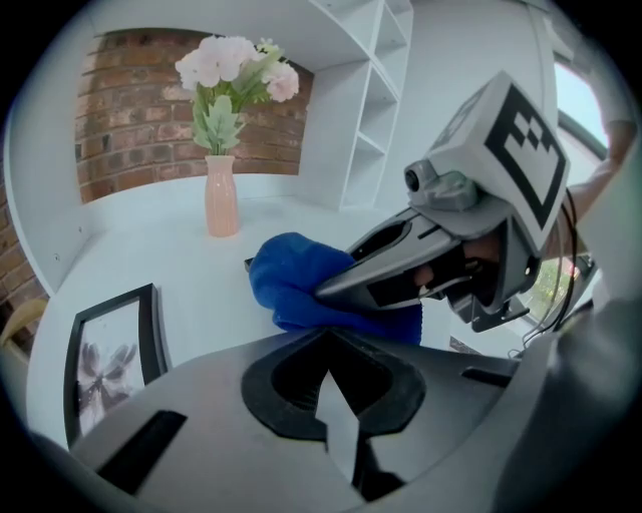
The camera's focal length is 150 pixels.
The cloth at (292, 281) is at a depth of 4.4 inches.
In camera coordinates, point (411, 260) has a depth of 2.7 inches.
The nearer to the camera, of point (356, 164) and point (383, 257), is point (383, 257).
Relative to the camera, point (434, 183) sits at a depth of 3.1 inches.
